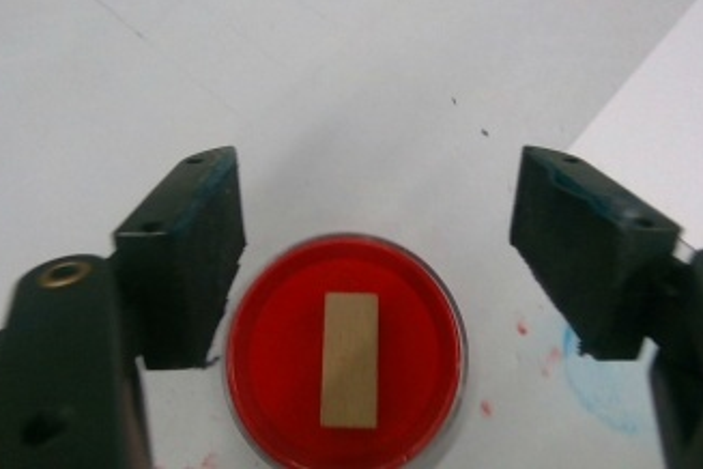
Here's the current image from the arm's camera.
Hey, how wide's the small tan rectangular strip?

0.015 m.

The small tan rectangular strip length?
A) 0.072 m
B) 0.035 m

B)

